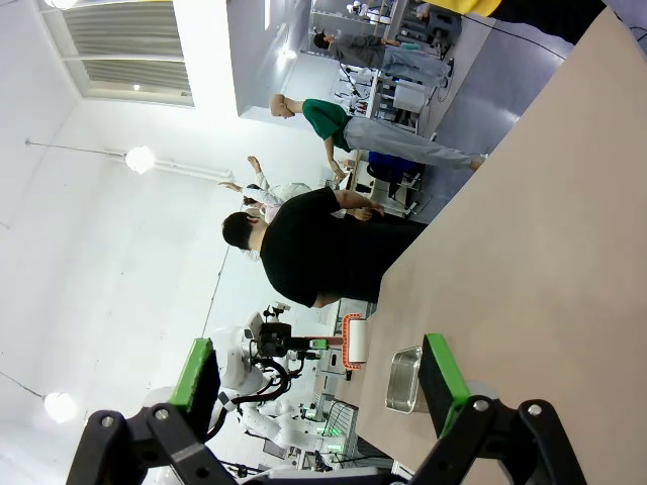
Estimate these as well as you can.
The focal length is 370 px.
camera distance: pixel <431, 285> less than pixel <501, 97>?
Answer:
Yes.
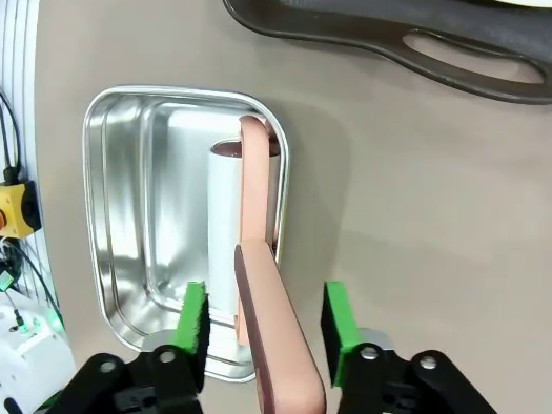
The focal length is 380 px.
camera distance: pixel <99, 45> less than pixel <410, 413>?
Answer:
No.
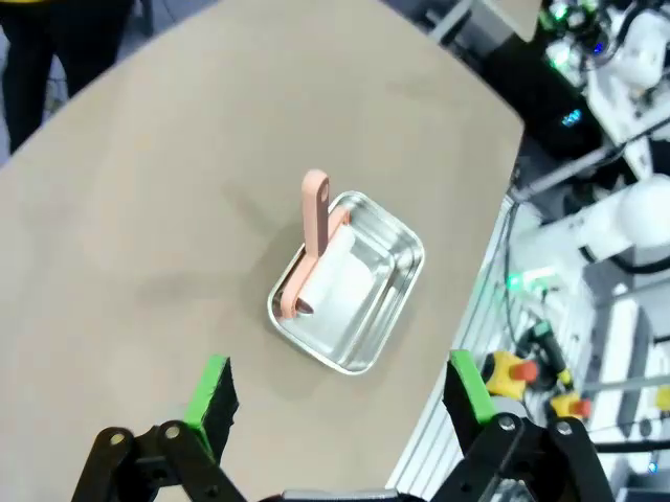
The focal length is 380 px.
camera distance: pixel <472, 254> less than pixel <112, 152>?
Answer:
No.
